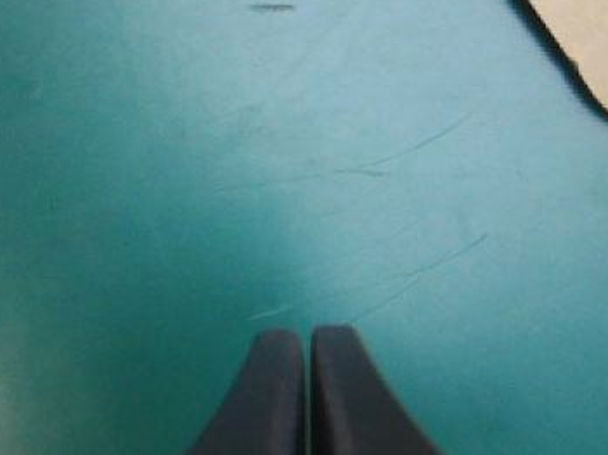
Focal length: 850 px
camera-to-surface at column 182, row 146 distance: 179 mm
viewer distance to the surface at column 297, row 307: 181 mm
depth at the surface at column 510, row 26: 184 mm
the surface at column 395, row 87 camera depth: 182 mm
